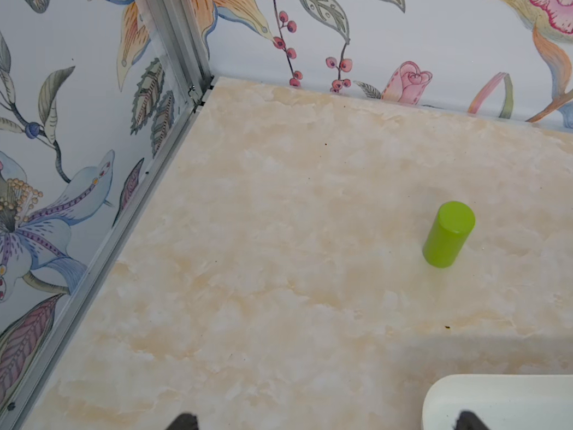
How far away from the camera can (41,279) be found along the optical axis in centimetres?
36.3

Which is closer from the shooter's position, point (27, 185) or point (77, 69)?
point (27, 185)

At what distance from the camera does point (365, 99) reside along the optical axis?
0.441 metres

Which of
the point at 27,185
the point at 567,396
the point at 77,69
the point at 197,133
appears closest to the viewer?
the point at 567,396

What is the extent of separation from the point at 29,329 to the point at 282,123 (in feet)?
1.010

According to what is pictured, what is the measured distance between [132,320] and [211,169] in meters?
0.159

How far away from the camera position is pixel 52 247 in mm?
368

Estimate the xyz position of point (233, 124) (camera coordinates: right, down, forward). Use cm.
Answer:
(-5.8, -9.7, 43.7)

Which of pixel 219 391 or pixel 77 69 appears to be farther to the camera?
pixel 77 69

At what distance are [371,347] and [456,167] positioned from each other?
0.670ft

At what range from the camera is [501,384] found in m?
0.236

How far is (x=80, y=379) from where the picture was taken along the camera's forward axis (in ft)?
0.990

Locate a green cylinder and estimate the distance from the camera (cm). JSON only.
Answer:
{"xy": [448, 235], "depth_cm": 27.6}

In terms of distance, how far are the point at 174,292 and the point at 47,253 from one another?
0.129 metres

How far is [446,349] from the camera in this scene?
27.8 cm

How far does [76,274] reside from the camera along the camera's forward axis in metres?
0.399

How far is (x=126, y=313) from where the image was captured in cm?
32.6

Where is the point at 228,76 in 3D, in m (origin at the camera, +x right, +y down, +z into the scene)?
(-0.074, -0.173, 0.514)
